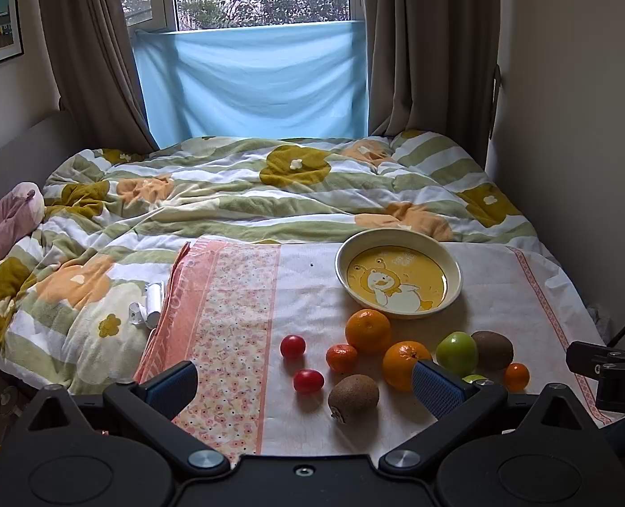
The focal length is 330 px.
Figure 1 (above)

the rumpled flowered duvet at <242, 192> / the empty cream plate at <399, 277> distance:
73.9 centimetres
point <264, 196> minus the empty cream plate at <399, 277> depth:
55.1 centimetres
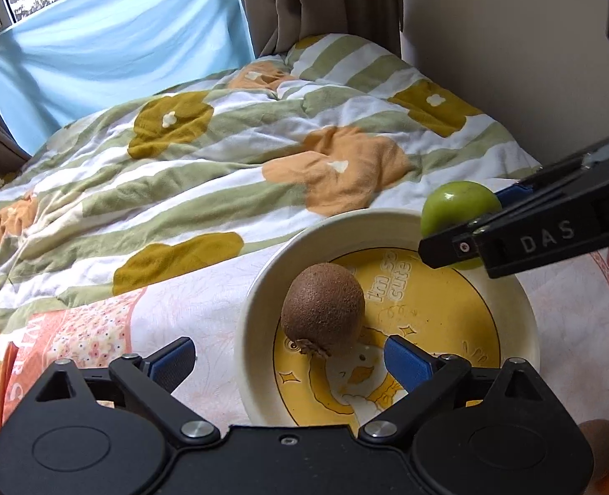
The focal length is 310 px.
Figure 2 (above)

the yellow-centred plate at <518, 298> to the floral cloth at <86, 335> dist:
36.4 centimetres
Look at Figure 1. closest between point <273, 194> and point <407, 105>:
point <273, 194>
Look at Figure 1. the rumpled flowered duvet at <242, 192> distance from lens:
111.3 centimetres
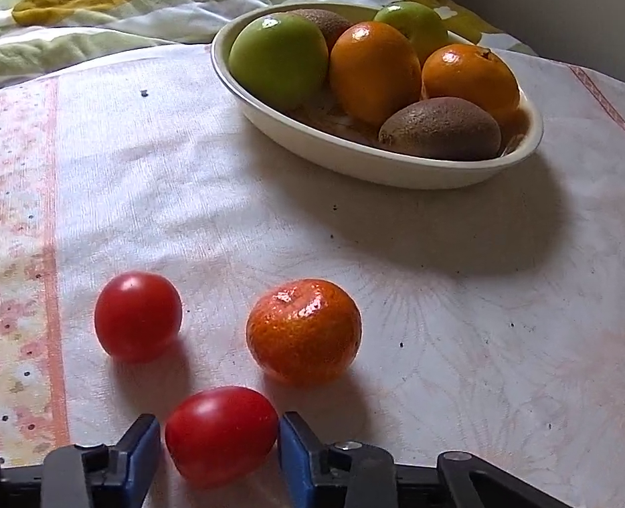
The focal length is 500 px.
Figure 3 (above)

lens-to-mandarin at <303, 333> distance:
16.0 centimetres
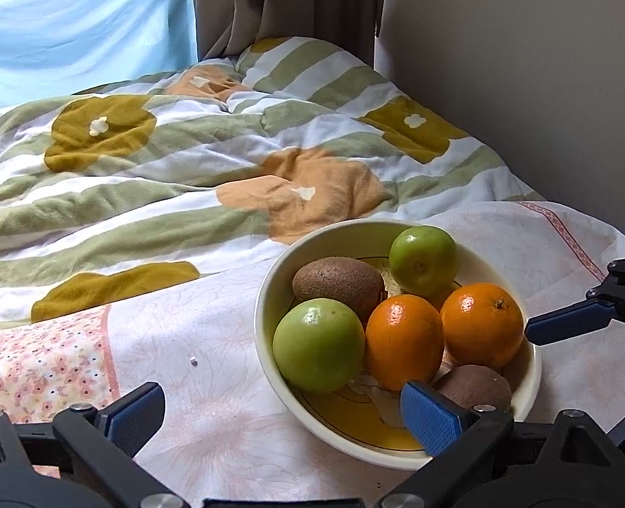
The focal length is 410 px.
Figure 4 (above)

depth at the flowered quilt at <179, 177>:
71.4 centimetres
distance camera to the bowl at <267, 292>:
27.0 centimetres
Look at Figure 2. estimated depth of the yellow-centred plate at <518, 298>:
18.1 centimetres
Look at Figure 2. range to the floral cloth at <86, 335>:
23.0 centimetres
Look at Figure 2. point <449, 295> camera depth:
21.6 centimetres
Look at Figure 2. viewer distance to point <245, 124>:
66.0 centimetres
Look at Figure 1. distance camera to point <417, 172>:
116.0 centimetres
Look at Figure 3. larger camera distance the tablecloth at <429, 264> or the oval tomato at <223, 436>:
the tablecloth
